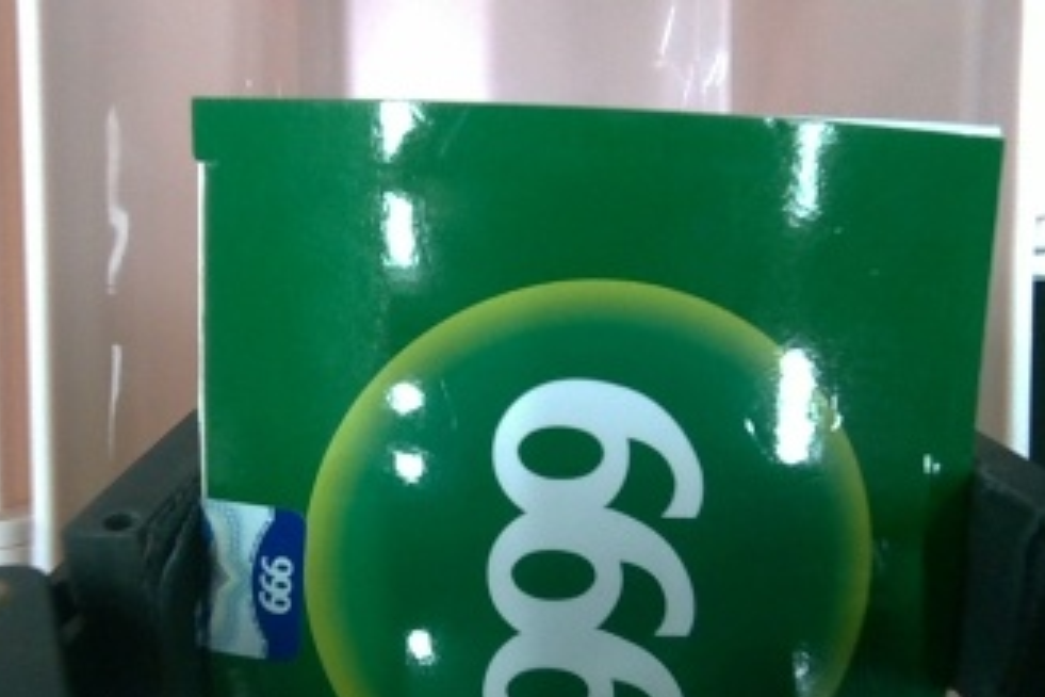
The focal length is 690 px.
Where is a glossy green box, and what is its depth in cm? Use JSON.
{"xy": [592, 327], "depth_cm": 6.7}
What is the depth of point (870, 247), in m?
0.066
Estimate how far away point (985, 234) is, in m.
0.066
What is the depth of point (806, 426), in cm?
6.8
